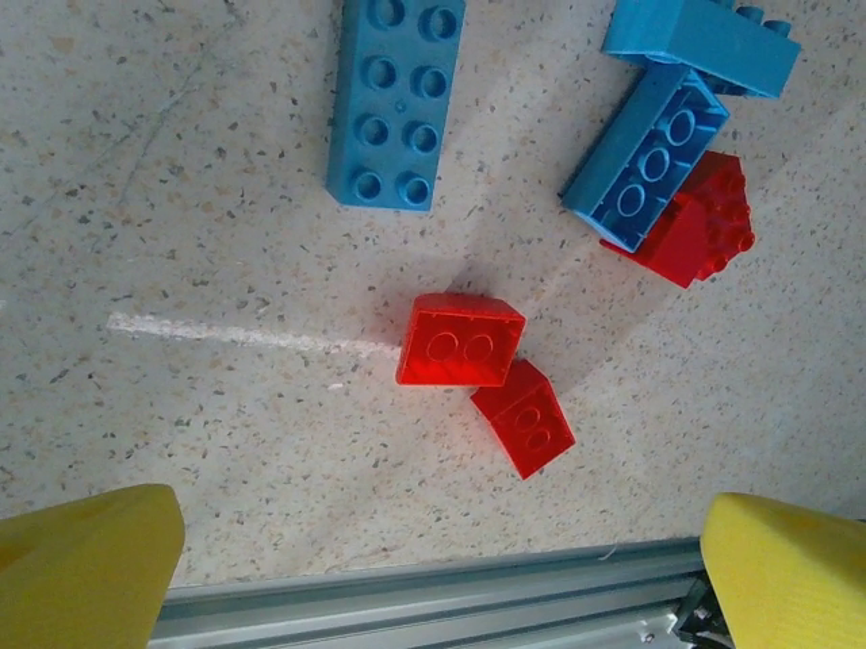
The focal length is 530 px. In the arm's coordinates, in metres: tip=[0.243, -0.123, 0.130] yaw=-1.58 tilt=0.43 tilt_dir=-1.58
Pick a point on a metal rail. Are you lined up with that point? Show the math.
Metal rail: at (407, 601)
Spot straight below the gripper: (304, 280)
Offset right in the picture: about 0.035 m
Offset up in the picture: about -0.202 m
Picture right, in the arm's axes = (cos(yaw), sin(yaw)) = (cos(-1.58), sin(-1.58)) = (-0.009, -1.000)
Picture up, in the arm's axes = (-sin(yaw), cos(yaw)) = (1.000, -0.009)
Move = offset right * picture right + offset up * picture up = 0.035 * (-0.009, -1.000) + (-0.202) * (1.000, -0.009) = (-0.202, -0.033) m
Target = tip + move = (0.243, -0.123) + (-0.202, -0.033) = (0.041, -0.156) m
Distance to move = sqrt((-0.202)^2 + (-0.033)^2) = 0.205 m
Lined up (within 0.02 m)? 0.205 >= 0.02, so no
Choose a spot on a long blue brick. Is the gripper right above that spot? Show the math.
Long blue brick: at (395, 99)
Spot straight below the gripper: (304, 280)
Offset right in the picture: about 0.029 m
Offset up in the picture: about 0.061 m
Picture right, in the arm's axes = (cos(yaw), sin(yaw)) = (cos(-1.58), sin(-1.58)) = (-0.009, -1.000)
Picture up, in the arm's axes = (-sin(yaw), cos(yaw)) = (1.000, -0.009)
Move = offset right * picture right + offset up * picture up = 0.029 * (-0.009, -1.000) + 0.061 * (1.000, -0.009) = (0.061, -0.030) m
Target = tip + move = (0.243, -0.123) + (0.061, -0.030) = (0.304, -0.153) m
Distance to move = sqrt(0.061^2 + (-0.030)^2) = 0.068 m
Lined up (within 0.02 m)? 0.068 >= 0.02, so no
